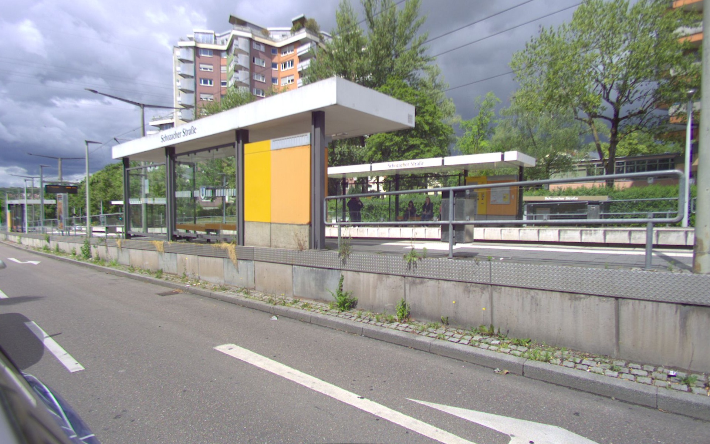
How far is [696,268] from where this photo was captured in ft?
10.7

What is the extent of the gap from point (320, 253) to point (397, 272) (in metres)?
1.56

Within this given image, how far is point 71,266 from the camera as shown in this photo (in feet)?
46.6

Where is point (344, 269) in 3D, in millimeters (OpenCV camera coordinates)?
(-87, 749, 5790)

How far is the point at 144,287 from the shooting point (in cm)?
897

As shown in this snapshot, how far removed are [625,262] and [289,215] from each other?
492 centimetres

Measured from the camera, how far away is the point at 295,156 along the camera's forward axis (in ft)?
21.6

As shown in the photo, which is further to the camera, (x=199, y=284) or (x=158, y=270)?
(x=158, y=270)

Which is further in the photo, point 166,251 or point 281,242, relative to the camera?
point 166,251

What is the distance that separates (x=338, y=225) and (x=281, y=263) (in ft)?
5.26

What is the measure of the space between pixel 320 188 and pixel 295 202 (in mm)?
667

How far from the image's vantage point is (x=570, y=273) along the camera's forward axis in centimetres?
368

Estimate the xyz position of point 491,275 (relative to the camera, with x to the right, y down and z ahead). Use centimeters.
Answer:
(162, 60, 423)

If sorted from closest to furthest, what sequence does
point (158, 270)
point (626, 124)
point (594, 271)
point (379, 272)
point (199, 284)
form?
point (594, 271), point (379, 272), point (199, 284), point (158, 270), point (626, 124)

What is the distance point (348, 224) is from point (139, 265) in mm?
8852

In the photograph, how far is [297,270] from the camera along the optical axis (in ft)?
21.4

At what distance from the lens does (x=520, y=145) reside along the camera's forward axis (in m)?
33.8

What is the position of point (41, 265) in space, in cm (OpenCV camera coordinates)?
(-1211, 172, 1450)

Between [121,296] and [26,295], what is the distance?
88.8 inches

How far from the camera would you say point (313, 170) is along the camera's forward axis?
6345mm

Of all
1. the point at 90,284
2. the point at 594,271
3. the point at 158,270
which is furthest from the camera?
the point at 158,270

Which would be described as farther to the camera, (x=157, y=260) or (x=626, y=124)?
(x=626, y=124)

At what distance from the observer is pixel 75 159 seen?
154 feet
